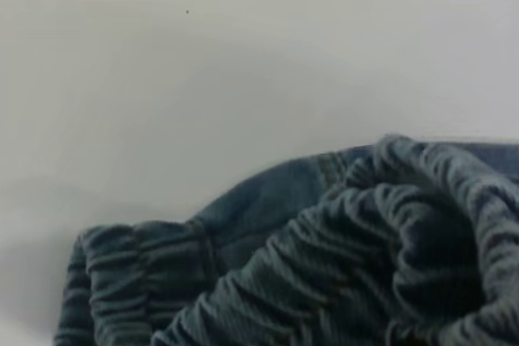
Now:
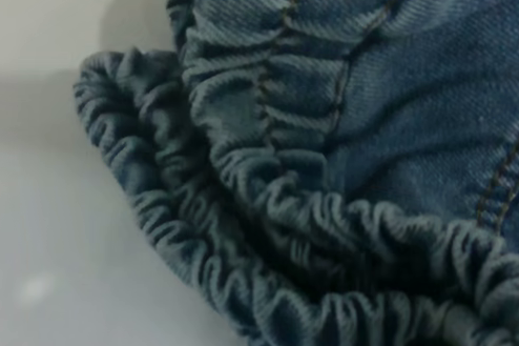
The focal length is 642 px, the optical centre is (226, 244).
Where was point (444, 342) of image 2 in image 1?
on the gripper
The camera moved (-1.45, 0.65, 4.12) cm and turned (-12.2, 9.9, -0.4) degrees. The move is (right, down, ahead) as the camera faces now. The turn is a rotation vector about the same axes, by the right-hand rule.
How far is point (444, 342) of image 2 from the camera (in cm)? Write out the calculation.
Same point in image 1: it moves with the camera, so can't triangulate
Depth by eye ≈ 11.7 cm
